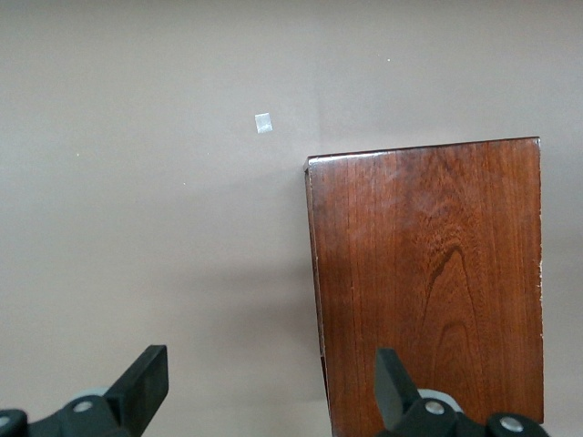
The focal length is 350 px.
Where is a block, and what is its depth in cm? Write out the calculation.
Position in the image: (425, 232)
Edges: (316, 298), (540, 279)
Size in the image = √((540 - 316)² + (298 - 279)²) = 225 px
Actual size ≈ 25.8 cm
Distance from the camera = focal length · actual size / size in the image = 350 · 25.8 / 225 = 40.1 cm
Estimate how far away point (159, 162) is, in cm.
58.7
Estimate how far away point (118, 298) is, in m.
0.612
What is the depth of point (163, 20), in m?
0.562
